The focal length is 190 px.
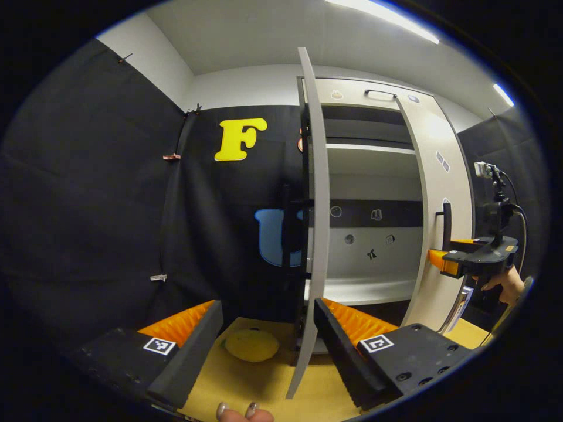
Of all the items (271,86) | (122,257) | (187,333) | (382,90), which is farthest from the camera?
(271,86)

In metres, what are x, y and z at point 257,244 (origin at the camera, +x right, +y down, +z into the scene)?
(-0.125, 0.200, 0.955)

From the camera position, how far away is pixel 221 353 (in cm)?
49.1

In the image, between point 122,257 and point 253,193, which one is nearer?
point 122,257

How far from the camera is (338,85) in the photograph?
19.05 inches

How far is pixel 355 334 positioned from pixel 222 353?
72.3 cm

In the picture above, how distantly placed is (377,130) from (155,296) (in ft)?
4.33

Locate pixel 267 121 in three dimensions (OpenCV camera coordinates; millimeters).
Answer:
(-80, -649, 1065)

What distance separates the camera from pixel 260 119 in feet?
3.51

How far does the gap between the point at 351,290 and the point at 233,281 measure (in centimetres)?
66.2

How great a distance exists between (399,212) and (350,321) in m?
0.73

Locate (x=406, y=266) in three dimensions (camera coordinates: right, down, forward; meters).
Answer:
(0.547, 0.265, 0.652)

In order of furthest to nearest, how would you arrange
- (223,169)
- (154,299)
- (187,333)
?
(223,169) > (154,299) > (187,333)

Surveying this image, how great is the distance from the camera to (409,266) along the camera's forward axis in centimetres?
64.9

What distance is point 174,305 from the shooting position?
0.79 m

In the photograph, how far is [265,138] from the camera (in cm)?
103.8

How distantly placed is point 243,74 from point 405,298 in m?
2.01

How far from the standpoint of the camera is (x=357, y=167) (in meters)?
0.61

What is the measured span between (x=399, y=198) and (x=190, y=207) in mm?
1001

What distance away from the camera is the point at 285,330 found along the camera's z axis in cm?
72.6

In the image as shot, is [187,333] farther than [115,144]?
No

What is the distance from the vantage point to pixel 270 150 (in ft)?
3.36

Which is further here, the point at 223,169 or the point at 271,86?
the point at 271,86
